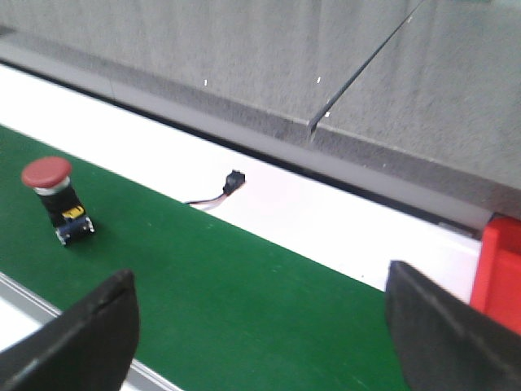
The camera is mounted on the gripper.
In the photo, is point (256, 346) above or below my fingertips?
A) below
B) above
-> A) below
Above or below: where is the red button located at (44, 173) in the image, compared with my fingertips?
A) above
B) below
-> A) above
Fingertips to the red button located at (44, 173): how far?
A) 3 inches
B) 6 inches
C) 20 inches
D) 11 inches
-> D) 11 inches
